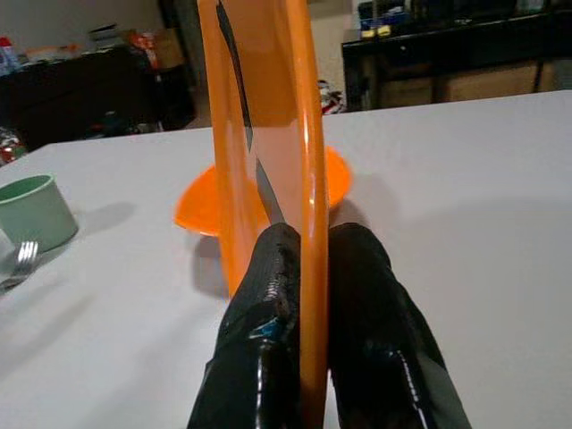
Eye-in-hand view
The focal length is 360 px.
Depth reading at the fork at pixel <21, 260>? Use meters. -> 0.431 m
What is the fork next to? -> The fork is next to the pale green cup.
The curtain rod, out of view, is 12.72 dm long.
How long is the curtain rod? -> 12.72 dm
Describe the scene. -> A black gripper holds an upright orange object with a flat face and a rounded rim over a white table. Behind it on the table is another orange item, with a pale green cup and a fork off to the left. Dark furniture with assorted things on it stands in the blurry background.
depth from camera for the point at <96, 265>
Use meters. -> 0.406 m
